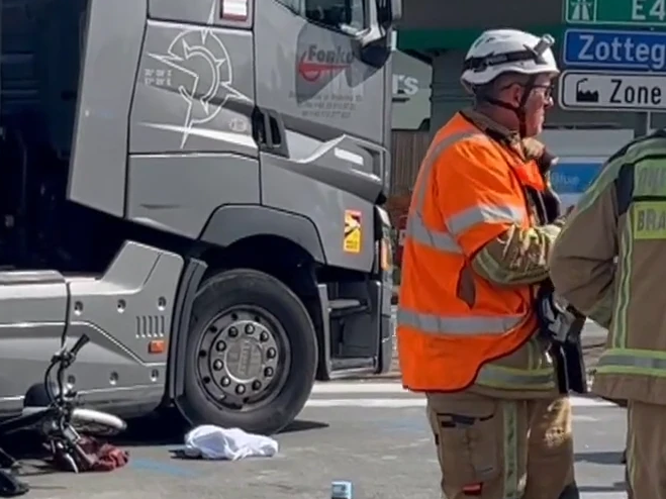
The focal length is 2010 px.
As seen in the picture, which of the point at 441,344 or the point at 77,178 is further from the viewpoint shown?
the point at 77,178

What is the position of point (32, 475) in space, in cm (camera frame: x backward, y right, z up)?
(-1049, -157, -119)

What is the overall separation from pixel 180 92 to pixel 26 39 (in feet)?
2.97

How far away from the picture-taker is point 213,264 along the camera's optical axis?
11957 mm

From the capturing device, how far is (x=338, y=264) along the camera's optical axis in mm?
12302

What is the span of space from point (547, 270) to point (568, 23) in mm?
7651

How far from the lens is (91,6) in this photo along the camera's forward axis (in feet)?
35.7

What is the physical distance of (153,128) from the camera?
36.8 ft

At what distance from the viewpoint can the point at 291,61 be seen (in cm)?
1185

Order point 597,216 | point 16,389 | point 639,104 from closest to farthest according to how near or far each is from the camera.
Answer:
point 597,216
point 16,389
point 639,104

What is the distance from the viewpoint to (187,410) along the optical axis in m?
11.8

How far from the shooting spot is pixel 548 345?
6.40 metres

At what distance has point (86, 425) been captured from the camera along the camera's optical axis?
1074 centimetres

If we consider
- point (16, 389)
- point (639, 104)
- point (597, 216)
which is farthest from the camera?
point (639, 104)

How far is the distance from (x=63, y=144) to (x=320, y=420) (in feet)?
10.5

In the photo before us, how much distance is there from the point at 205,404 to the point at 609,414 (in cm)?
351

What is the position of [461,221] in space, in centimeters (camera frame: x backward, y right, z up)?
(-627, 39, 8)

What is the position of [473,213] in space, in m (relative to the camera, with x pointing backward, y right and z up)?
(-6.24, 0.42, 0.11)

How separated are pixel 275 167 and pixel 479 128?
5.41 meters

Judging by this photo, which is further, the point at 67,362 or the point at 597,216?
the point at 67,362

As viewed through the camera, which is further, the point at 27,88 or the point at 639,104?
the point at 639,104

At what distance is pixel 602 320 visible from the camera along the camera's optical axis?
230 inches

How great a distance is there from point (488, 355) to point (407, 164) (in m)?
21.8
